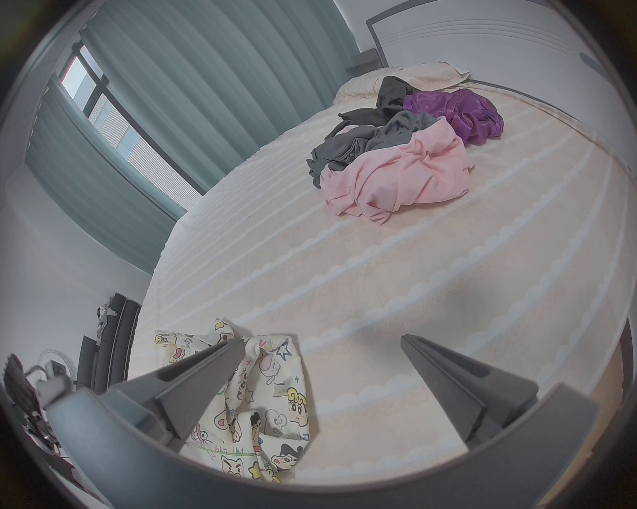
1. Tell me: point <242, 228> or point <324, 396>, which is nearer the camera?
Point <324, 396>.
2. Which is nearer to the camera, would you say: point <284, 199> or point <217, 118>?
Point <284, 199>.
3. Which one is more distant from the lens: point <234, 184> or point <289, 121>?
Point <289, 121>.
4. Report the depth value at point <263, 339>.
About 19.8 cm.
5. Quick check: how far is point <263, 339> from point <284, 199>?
About 32.7 cm.
